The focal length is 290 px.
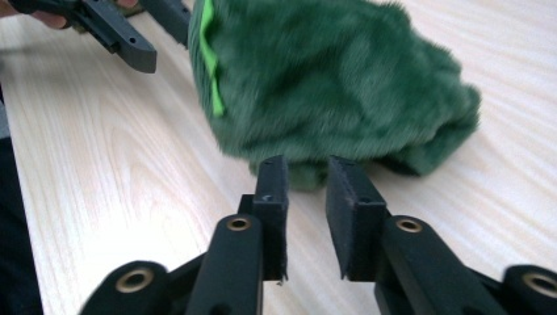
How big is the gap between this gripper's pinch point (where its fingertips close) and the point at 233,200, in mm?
72

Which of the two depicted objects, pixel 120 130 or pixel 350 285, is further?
pixel 120 130

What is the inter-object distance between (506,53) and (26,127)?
387mm

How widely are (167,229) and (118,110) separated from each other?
12.0cm

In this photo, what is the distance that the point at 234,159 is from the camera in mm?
189

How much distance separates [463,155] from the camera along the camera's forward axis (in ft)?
0.57

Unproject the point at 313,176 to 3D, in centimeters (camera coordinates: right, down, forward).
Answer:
(1.9, 1.0, 15.6)

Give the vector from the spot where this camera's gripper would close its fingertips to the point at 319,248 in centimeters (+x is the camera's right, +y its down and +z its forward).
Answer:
(1.3, 4.2, 3.8)

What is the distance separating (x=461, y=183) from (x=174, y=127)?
0.19 m

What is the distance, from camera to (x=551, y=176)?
161 millimetres

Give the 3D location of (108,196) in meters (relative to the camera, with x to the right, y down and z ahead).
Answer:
(-0.109, 0.025, 0.182)

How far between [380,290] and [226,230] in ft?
0.14

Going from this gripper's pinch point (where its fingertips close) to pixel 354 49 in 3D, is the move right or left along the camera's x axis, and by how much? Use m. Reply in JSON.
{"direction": "right", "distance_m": 0.025}

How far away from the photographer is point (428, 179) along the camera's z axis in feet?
0.55

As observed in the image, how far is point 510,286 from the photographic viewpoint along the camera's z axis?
56 millimetres

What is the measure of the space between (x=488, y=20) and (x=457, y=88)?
0.555 ft

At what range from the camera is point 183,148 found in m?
0.20

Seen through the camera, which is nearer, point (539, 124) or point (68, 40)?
point (539, 124)

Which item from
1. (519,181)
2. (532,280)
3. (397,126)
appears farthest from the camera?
(519,181)

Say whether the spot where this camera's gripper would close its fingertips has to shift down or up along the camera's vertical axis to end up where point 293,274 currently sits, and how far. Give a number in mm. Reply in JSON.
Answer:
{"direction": "down", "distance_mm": 53}

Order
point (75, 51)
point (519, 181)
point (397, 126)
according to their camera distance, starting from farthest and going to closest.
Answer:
point (75, 51) > point (519, 181) > point (397, 126)

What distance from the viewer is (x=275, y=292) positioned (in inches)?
5.52

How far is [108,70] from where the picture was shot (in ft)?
0.86

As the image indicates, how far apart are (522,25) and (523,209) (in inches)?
7.28

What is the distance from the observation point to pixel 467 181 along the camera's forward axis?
16.4cm

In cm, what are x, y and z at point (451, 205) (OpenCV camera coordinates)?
(9.6, 2.7, 15.7)

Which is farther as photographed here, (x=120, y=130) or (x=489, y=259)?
(x=120, y=130)
